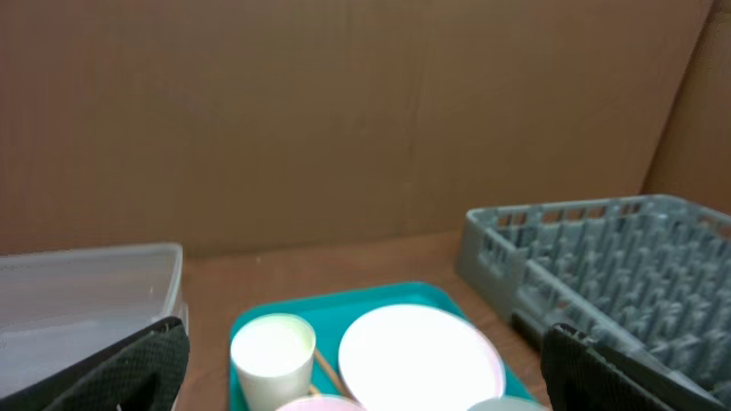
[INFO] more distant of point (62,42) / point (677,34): point (677,34)
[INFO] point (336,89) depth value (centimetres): 59
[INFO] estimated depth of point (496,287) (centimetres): 55
